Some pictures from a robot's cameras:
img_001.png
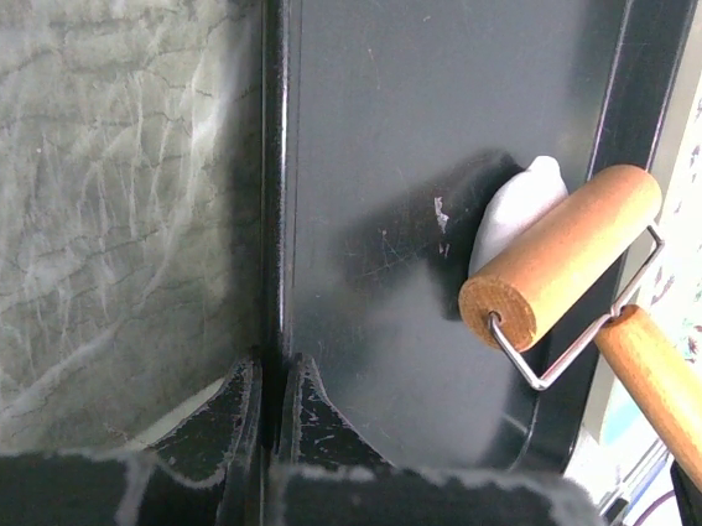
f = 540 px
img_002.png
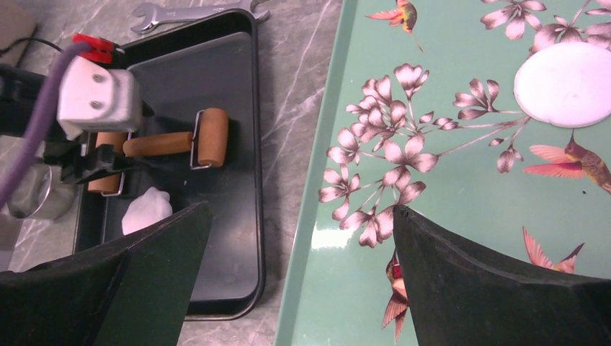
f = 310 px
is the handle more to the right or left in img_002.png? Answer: left
